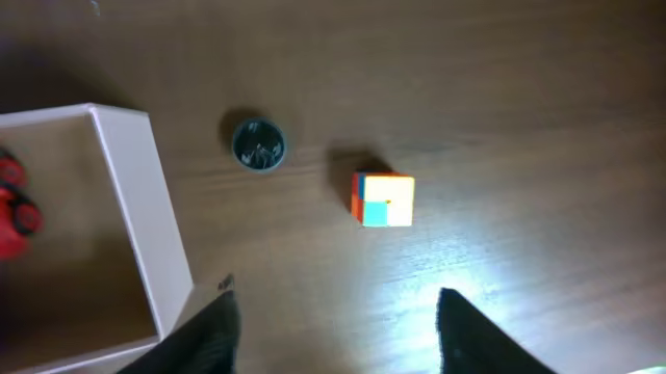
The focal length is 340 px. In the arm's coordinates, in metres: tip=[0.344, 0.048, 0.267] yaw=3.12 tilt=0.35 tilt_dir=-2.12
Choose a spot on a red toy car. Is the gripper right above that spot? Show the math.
Red toy car: pixel (19, 212)
Spot straight below the gripper: (285, 186)
Error right in the image: about -0.239 m
Error up in the image: about -0.015 m
Image right, in the arm's axes = (cos(yaw), sin(yaw)) = (cos(3.12), sin(3.12)) = (-1.000, 0.022)
Image up, in the arm's axes = (-sin(yaw), cos(yaw)) = (-0.022, -1.000)
Move = error right * image right + error up * image up = -0.239 * (-1.000, 0.022) + (-0.015) * (-0.022, -1.000) = (0.239, 0.010) m
Target = tip + move = (0.344, 0.048) + (0.239, 0.010) = (0.583, 0.058) m
Distance to move = sqrt(0.239^2 + 0.010^2) = 0.239 m
Lined up (within 0.02 m)? 0.239 >= 0.02, so no
